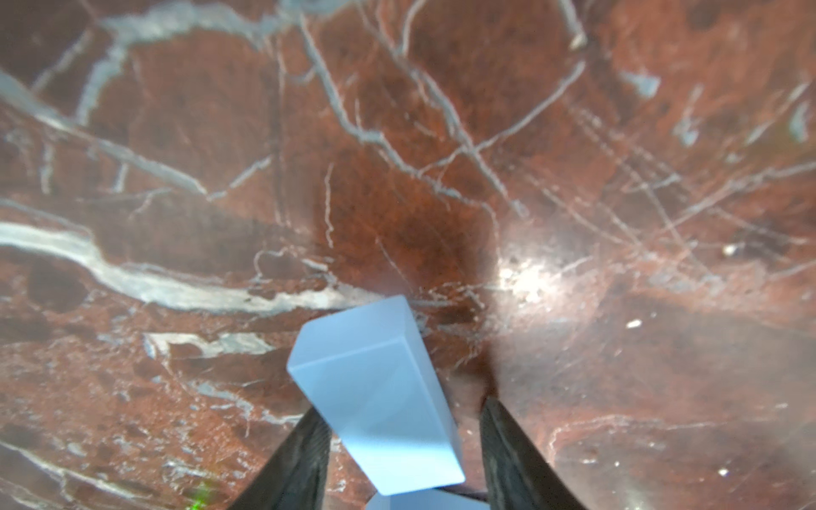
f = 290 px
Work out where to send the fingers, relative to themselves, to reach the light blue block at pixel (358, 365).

Left: 1.1 cm, up: 3.8 cm and back: 1.6 cm.

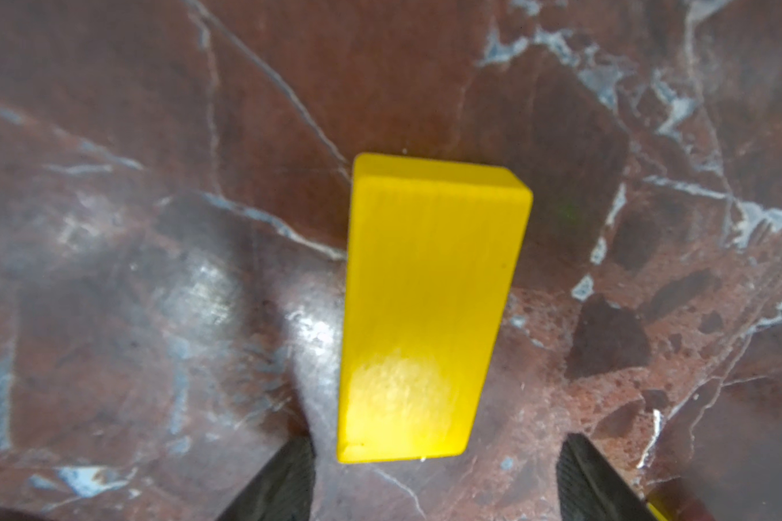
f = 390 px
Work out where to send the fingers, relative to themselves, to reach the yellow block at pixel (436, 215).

Left: 0.0 cm, up: 6.3 cm and back: 0.6 cm.

